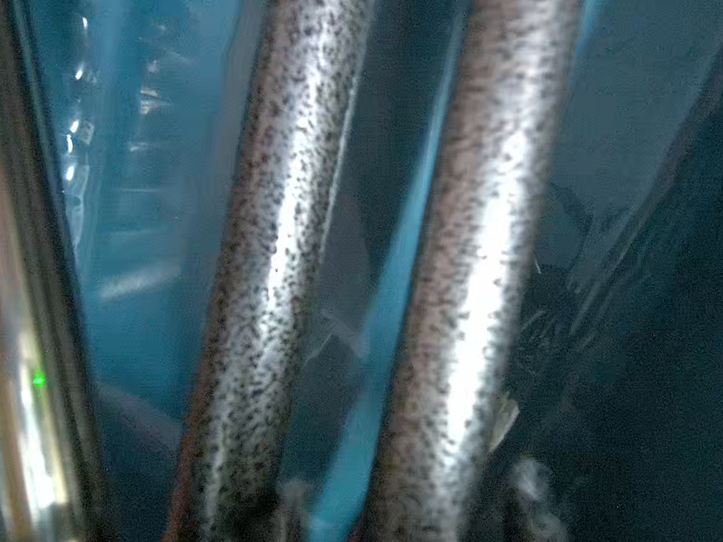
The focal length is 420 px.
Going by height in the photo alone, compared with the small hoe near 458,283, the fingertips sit lower.
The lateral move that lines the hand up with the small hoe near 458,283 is 12 mm right.
